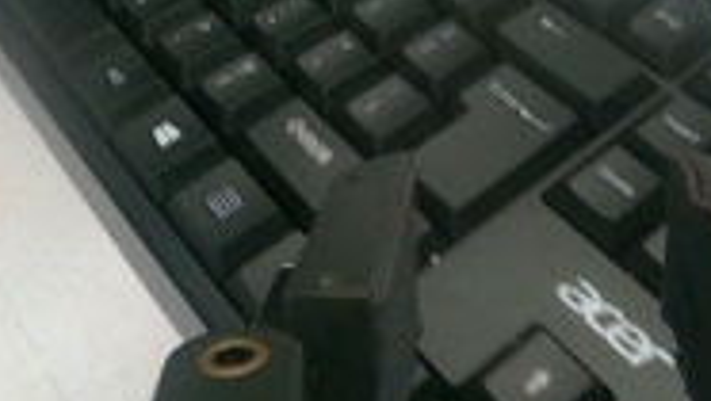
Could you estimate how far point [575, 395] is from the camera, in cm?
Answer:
Estimated at 13.0 cm.
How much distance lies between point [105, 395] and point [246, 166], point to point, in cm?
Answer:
Estimated: 5.2 cm.
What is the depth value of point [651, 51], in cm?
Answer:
Point [651, 51] sits about 17.1 cm away.
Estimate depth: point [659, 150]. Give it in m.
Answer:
That's 0.153 m.
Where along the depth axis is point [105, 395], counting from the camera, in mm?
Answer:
166 mm from the camera.
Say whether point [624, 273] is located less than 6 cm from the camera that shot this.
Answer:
No.
